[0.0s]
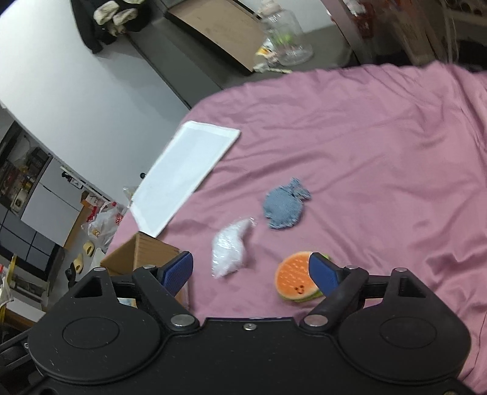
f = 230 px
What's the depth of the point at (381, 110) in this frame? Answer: 299 millimeters
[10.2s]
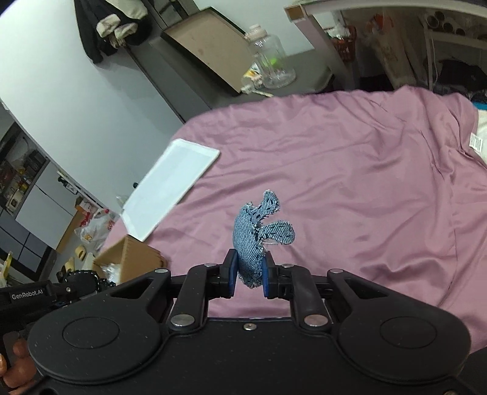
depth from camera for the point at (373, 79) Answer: 738 millimeters
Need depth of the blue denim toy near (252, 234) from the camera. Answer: 132 millimeters
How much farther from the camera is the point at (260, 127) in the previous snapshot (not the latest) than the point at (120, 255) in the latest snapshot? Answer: 69 millimeters
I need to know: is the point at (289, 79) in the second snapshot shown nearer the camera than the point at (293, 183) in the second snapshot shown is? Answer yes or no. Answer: no
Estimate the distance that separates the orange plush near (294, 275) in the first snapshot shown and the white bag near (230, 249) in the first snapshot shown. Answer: 95 millimeters
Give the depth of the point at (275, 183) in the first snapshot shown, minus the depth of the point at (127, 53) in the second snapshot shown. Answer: -920 millimeters
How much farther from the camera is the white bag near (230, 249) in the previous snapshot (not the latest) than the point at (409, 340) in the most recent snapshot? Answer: 241 millimeters
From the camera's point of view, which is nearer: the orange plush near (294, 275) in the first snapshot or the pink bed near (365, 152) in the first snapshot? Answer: the orange plush
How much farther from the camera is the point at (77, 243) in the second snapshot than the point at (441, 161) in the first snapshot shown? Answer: 1557 millimeters
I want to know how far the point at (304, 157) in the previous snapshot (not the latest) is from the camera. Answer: 331 millimeters
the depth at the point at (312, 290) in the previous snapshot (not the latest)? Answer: 202 millimeters
